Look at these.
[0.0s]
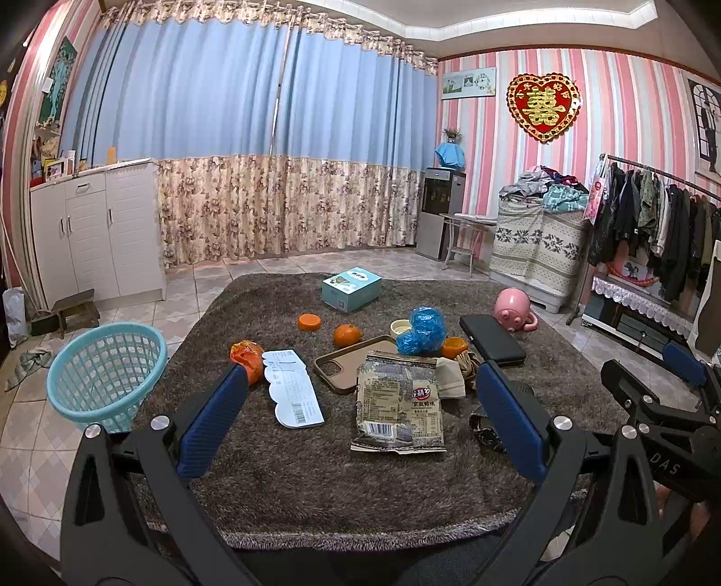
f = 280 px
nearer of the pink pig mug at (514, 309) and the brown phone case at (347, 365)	brown phone case
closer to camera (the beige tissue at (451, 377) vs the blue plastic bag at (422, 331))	beige tissue
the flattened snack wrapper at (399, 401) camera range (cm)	28.6
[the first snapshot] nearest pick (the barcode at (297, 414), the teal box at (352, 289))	barcode
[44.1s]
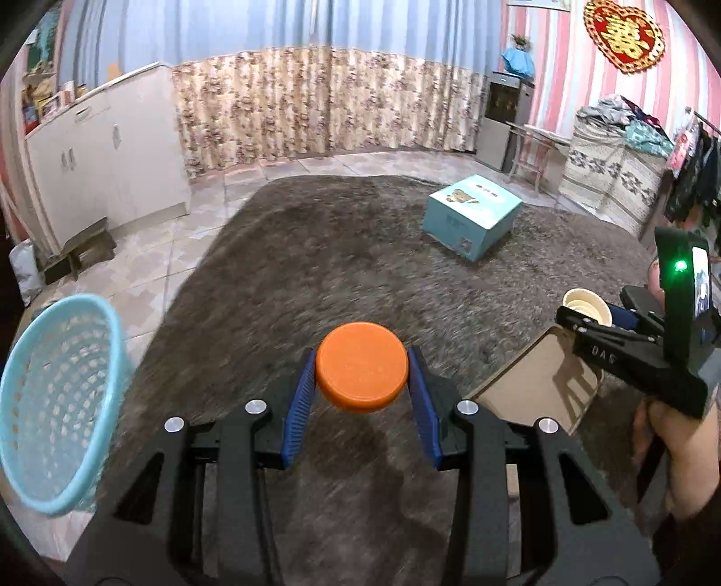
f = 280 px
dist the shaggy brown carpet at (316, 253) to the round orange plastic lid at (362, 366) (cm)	16.8
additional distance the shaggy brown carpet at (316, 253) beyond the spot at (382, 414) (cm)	10.3
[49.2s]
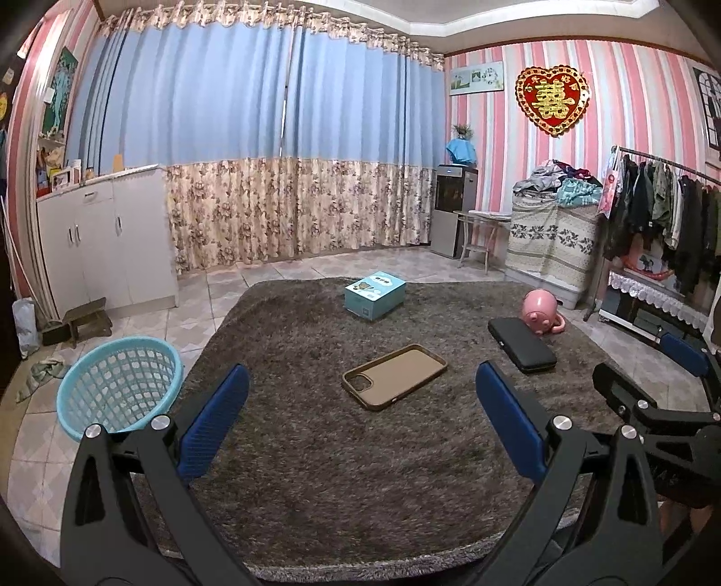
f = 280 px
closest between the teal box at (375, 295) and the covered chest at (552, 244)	teal box
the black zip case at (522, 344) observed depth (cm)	41.7
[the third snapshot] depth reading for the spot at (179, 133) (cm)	161.3
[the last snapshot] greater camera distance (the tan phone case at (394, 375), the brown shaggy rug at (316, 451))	tan phone case
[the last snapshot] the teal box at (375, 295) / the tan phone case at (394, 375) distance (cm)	17.5
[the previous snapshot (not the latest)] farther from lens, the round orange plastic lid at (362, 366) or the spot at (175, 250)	spot at (175, 250)
